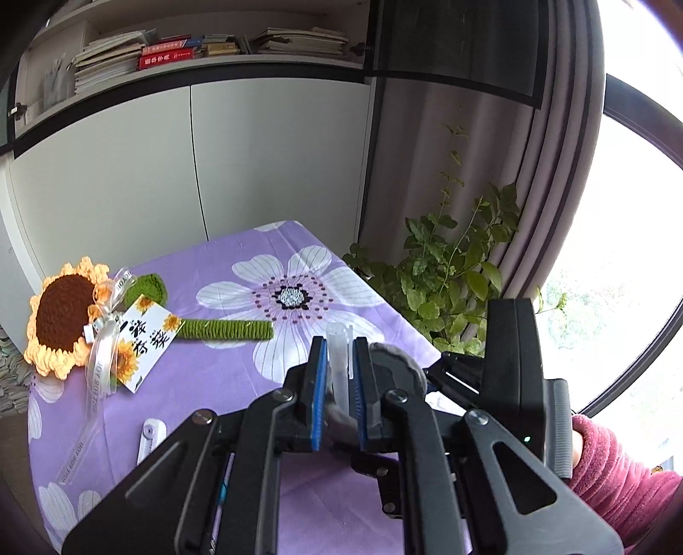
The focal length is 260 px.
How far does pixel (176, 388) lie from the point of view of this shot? 8.8 inches
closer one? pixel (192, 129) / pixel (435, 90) pixel (192, 129)
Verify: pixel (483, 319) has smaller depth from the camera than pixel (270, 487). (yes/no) no
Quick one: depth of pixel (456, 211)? 24.8 inches
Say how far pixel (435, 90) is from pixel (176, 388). 33.2 inches
